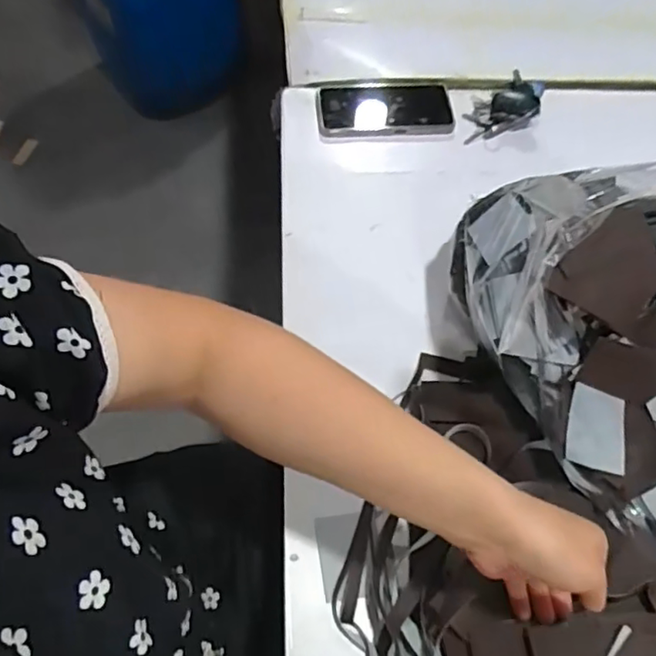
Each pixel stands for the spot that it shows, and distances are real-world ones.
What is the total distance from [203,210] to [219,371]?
1.439 metres

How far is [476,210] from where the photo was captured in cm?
55.5

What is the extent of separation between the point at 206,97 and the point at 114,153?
322 millimetres

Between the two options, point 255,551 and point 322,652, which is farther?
point 255,551

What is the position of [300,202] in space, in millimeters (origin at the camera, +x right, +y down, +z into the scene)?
(-31, -144, 693)

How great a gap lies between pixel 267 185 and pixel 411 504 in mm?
1413

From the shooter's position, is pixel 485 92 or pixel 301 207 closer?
pixel 301 207

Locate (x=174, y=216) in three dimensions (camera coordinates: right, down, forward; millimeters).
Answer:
(-442, -319, 1752)

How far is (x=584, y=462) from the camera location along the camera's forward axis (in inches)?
18.24

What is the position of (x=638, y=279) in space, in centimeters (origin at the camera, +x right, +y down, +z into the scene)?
(24.2, -3.7, 45.8)

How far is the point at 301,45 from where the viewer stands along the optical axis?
84.4 cm

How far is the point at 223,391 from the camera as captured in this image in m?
0.373

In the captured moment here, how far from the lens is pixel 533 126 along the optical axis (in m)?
0.757

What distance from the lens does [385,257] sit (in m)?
0.661

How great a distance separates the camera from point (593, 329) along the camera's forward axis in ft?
1.573

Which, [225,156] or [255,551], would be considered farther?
[225,156]

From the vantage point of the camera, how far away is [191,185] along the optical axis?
1747mm

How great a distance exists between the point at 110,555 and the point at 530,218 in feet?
1.300

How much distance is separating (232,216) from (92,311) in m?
1.446

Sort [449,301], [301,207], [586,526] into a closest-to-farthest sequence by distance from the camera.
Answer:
1. [586,526]
2. [449,301]
3. [301,207]

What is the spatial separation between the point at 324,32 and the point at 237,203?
35.70 inches

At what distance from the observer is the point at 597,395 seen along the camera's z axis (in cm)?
48.9

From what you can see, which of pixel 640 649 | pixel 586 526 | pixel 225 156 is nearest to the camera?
pixel 586 526
